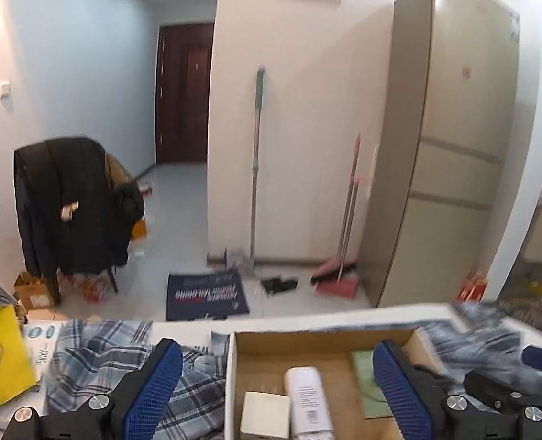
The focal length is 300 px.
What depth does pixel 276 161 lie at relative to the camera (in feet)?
5.18

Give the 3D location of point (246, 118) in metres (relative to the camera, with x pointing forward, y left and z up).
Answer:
(1.492, 0.129, 0.541)

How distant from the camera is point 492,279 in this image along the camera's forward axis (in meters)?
1.45

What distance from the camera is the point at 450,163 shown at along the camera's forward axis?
1105 millimetres

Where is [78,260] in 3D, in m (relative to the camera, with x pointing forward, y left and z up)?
(1.154, 0.900, -0.158)

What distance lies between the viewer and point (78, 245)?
112.2 cm

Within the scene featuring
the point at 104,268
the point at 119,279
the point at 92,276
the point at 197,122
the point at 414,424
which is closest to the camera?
the point at 414,424

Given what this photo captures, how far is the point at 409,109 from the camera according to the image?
1.17 metres

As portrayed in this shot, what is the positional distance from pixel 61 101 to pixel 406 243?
249.7 cm

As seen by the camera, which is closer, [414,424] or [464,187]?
[414,424]

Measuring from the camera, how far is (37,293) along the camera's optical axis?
1.22 m

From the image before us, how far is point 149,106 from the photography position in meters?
3.59

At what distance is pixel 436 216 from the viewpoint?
1.21 metres

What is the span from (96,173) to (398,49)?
1.56 metres

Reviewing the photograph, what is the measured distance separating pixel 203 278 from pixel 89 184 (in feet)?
2.81

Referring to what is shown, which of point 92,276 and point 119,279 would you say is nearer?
point 92,276

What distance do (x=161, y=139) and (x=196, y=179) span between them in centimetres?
109.1
